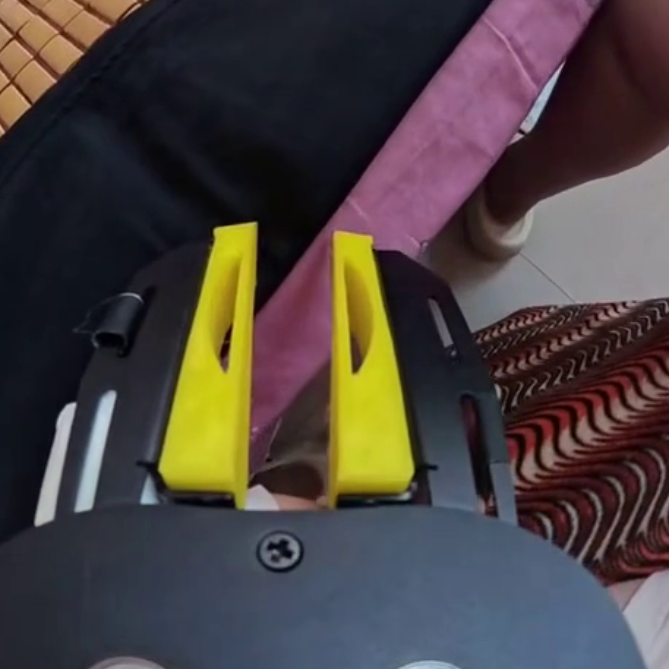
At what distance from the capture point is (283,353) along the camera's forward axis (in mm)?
184

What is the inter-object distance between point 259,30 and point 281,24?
0.037 feet

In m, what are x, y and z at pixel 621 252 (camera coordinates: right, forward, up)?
(0.579, 0.709, 0.129)

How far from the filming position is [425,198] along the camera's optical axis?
200 millimetres

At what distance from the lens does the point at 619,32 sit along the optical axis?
213 mm

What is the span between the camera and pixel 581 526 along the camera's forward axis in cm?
19.0

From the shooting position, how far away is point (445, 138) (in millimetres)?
190

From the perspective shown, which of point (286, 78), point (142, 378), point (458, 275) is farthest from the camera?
point (458, 275)

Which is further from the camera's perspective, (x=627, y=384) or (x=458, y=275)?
(x=458, y=275)

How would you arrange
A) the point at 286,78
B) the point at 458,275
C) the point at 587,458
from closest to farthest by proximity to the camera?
the point at 286,78 → the point at 587,458 → the point at 458,275

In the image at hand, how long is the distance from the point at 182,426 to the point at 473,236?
65.6 cm

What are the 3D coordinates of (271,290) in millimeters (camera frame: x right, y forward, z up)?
(-28, 179, 19)

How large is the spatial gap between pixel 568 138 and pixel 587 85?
0.08 metres

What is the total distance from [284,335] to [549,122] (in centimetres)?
39.9

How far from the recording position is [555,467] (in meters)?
0.23

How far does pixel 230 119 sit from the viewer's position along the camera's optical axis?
16.4cm

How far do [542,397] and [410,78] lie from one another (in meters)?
0.27

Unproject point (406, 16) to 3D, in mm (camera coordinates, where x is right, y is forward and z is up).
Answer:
(40, 161, 153)

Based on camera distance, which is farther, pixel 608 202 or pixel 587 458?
pixel 608 202

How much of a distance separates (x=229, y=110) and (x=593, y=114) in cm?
33.6

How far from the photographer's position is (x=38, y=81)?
18.3 cm

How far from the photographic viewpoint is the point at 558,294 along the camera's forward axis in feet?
2.30
